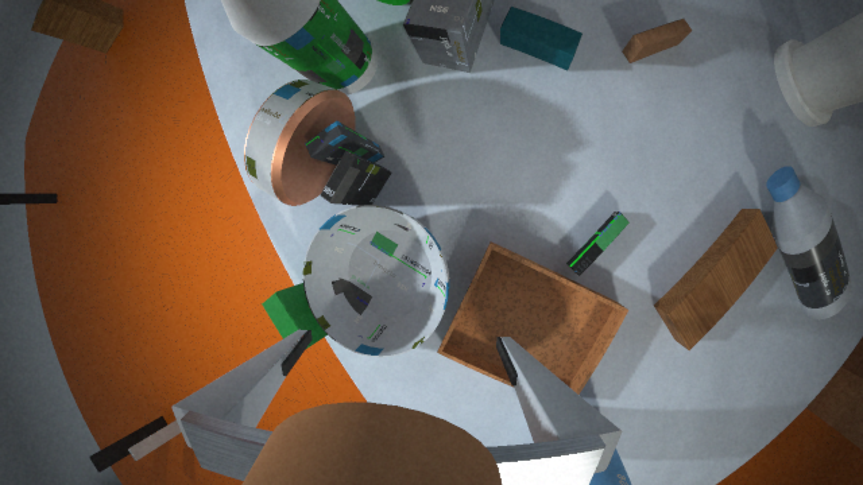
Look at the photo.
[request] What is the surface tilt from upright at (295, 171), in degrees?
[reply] 0
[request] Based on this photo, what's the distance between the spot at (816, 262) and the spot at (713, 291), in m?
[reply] 0.108
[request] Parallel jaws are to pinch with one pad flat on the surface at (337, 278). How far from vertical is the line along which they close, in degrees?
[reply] 50
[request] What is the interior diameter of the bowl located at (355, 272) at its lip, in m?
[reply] 0.098
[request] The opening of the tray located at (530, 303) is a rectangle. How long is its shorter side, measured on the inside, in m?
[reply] 0.079
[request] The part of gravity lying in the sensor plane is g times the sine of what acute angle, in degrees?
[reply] 12
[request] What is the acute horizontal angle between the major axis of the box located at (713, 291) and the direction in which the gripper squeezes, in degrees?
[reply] 43
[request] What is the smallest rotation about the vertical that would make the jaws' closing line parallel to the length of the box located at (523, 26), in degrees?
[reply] 23
